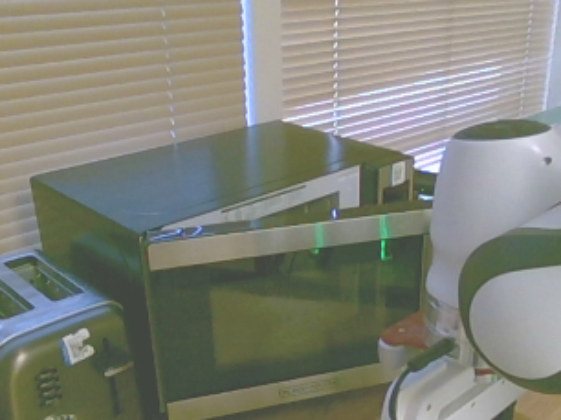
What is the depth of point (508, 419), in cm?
65.1
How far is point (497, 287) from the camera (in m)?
0.409
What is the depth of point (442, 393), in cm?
53.5
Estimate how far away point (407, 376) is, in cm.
52.8
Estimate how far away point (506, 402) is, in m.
0.620
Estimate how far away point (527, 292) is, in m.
0.397
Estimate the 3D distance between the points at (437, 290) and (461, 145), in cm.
11.2
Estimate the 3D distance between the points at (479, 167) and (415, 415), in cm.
18.1
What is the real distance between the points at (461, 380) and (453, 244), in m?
0.107
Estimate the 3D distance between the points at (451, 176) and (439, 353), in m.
0.132
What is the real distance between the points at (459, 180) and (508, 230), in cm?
4.8
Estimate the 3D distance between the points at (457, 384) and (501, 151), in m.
0.179
